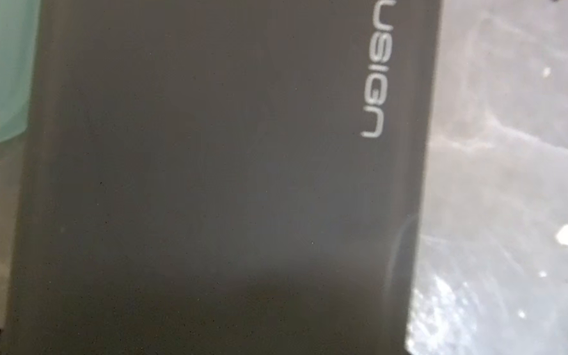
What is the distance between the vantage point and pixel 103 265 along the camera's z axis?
6.8cm

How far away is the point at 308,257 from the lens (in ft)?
0.251

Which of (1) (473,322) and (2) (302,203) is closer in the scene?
(2) (302,203)

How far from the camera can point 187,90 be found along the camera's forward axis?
0.072 meters

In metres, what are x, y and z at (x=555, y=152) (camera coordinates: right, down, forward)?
(0.055, -0.006, 0.108)

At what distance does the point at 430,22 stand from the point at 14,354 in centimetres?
8.7

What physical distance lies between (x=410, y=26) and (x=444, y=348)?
0.063 metres

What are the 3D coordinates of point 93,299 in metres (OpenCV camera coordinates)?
(-0.031, 0.019, 0.068)

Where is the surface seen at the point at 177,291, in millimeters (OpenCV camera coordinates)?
(-18, 17, 72)

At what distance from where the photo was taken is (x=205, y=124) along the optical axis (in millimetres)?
73

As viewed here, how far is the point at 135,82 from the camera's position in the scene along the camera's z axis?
0.227 ft

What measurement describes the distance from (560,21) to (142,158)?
0.302 feet

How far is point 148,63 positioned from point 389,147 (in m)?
0.043

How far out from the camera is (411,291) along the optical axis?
8.1 centimetres

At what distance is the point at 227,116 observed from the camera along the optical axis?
0.241ft

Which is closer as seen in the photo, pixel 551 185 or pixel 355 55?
pixel 355 55

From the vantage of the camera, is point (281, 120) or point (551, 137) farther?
point (551, 137)

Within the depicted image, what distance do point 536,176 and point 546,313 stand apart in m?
0.027

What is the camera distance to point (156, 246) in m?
0.071

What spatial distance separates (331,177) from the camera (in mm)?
77

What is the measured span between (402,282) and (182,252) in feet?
0.118
